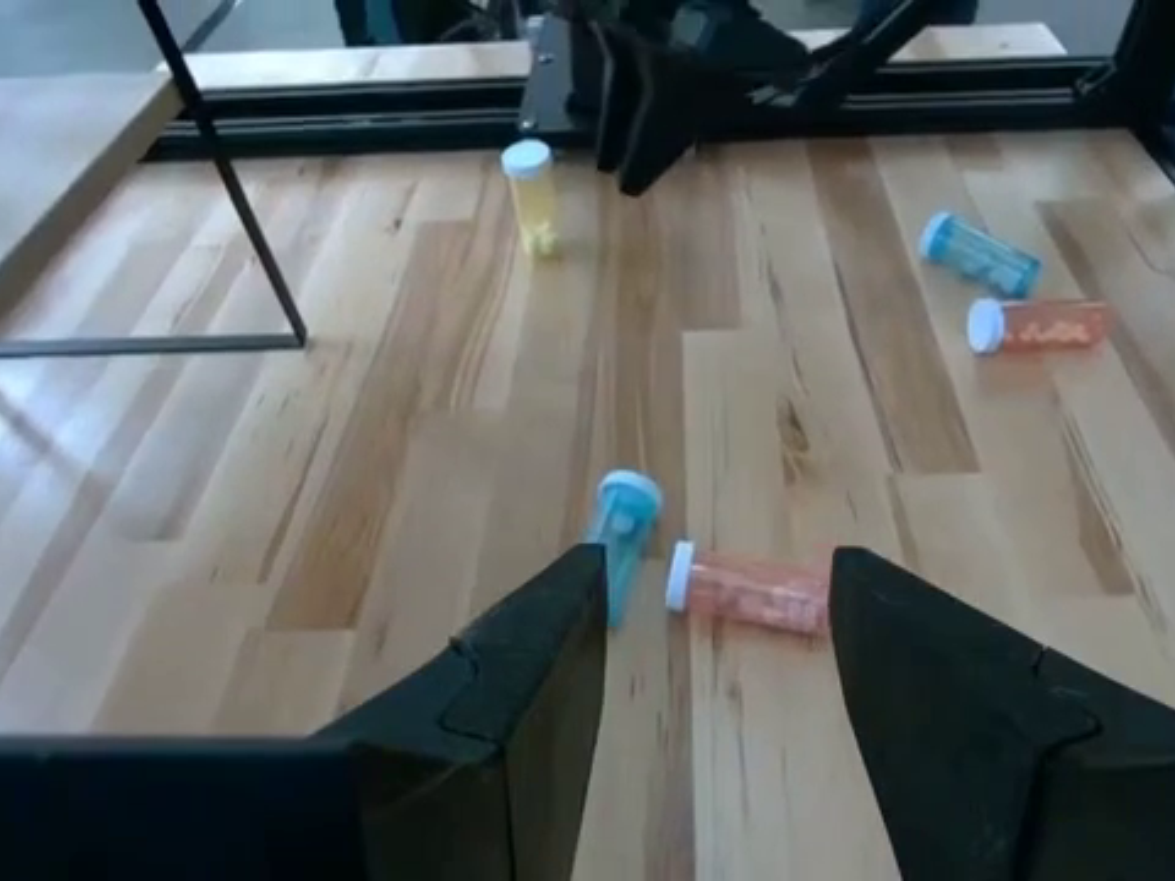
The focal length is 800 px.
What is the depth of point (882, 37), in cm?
50.4
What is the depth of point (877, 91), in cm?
55.9
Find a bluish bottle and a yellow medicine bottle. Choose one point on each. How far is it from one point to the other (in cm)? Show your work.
Bluish bottle: at (958, 245), depth ≈ 44.0 cm
Yellow medicine bottle: at (527, 157), depth ≈ 43.1 cm
Difference across the image ≈ 24.2 cm
Depth difference = 44.0 − 43.1 = 0.9 cm
Total distance = √(difference across the image² + depth difference²) = √(24.2² + 0.9²) = 24.2 cm
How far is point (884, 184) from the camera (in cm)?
51.1
